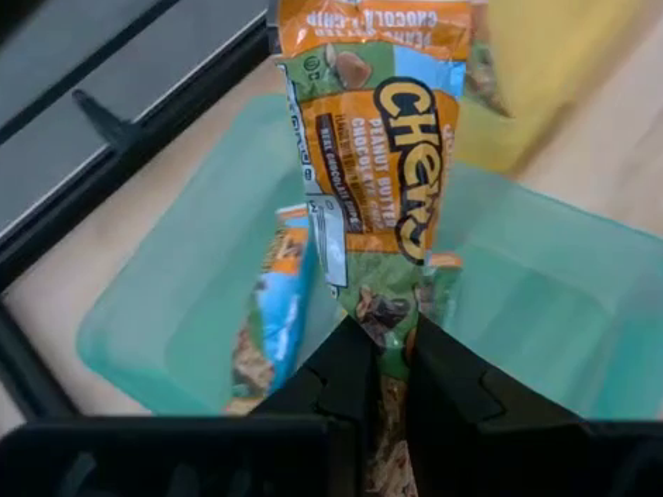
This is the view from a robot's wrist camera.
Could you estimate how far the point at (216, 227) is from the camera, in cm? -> Roughly 32.6 cm.
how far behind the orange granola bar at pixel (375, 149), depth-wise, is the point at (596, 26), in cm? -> Roughly 26.8 cm.
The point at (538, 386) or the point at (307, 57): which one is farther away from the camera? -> The point at (538, 386).
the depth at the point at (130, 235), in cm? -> Roughly 33.5 cm.
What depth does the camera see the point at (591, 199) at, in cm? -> Roughly 29.1 cm.
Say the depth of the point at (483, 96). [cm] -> Roughly 31.5 cm.
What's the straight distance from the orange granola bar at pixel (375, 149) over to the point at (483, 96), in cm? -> Roughly 27.1 cm.
